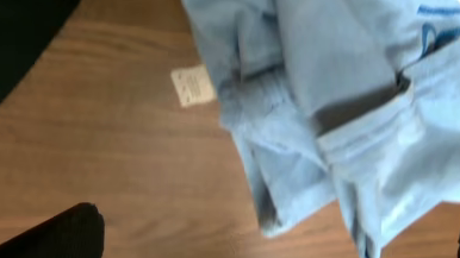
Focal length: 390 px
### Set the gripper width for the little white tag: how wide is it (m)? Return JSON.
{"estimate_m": 0.022}

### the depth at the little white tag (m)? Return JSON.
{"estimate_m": 0.251}

